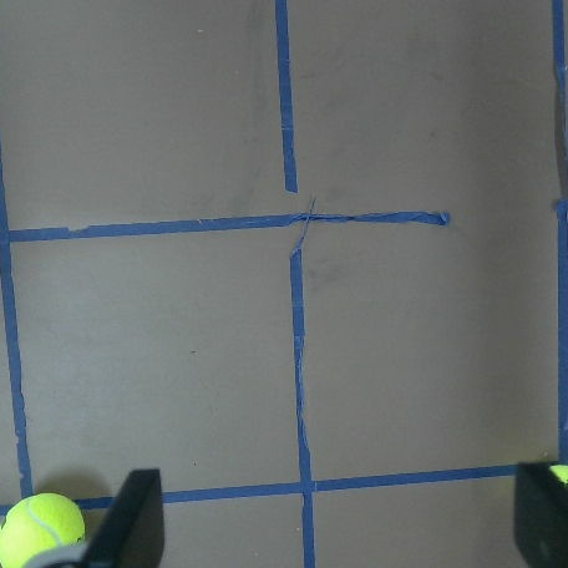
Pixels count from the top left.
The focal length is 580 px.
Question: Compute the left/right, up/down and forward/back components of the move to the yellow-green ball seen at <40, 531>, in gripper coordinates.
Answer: 210 millimeters to the left, 175 millimeters down, 271 millimeters forward

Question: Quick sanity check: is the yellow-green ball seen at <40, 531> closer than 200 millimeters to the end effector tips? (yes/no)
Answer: No

